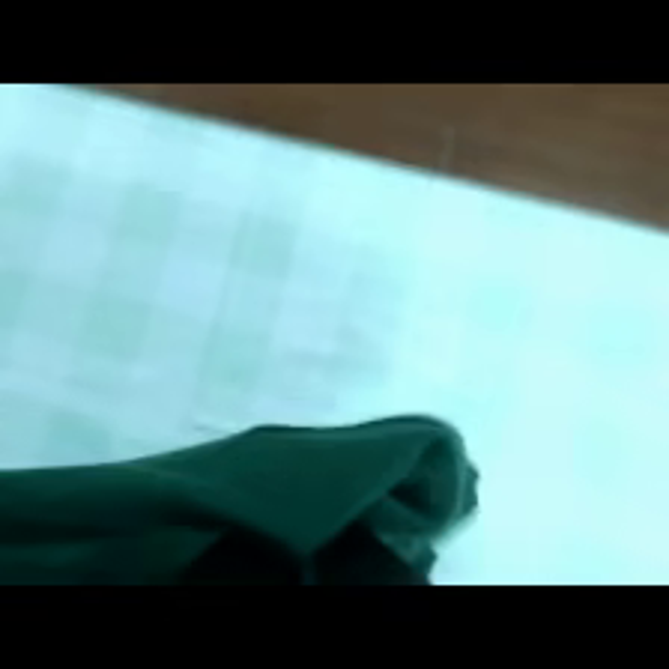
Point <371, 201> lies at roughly 47 centimeters from the camera.
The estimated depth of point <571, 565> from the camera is 42 centimeters.
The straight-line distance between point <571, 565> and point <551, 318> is 16 centimeters.
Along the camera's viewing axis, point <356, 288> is 45 centimeters out.
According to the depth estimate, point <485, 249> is 46 centimeters from the camera.
